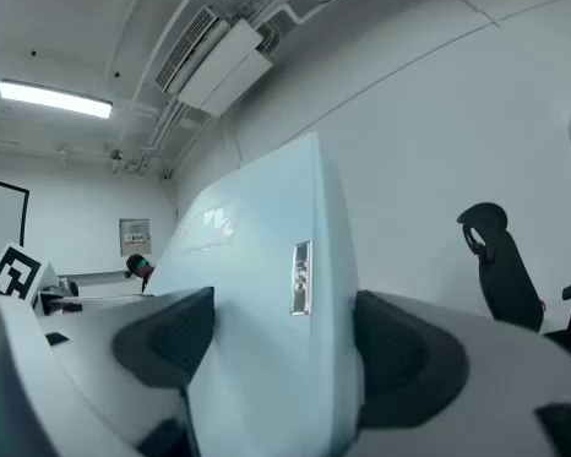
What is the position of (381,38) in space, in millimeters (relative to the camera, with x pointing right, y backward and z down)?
(735, -837, -1353)

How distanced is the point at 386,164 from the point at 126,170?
3.369 metres

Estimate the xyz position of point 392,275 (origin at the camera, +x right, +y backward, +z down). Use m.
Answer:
(0.643, -1.041, 0.296)

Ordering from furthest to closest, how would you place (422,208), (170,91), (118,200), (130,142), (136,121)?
(118,200) > (130,142) > (136,121) > (170,91) > (422,208)

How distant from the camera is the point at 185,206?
2550 mm

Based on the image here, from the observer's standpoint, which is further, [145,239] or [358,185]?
[145,239]

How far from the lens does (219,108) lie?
1597 millimetres

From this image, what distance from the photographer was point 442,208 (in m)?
0.843

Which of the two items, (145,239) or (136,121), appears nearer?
(136,121)

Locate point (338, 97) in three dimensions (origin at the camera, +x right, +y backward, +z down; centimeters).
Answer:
(40.1, -111.3, -94.2)

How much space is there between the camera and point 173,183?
2839 millimetres

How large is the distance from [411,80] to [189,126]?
2481 millimetres

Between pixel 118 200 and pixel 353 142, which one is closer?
pixel 353 142

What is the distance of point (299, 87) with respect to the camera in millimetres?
1304

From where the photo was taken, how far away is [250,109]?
5.526 ft

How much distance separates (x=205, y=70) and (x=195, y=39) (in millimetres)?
275

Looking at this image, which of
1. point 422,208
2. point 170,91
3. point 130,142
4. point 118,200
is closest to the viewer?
point 422,208

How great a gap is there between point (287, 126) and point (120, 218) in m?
2.593

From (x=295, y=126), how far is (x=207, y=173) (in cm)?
134.3

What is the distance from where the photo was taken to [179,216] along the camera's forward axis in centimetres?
270.4

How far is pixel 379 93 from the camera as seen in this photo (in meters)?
0.945

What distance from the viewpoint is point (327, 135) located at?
120.4 cm

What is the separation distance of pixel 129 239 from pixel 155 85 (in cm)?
205.5
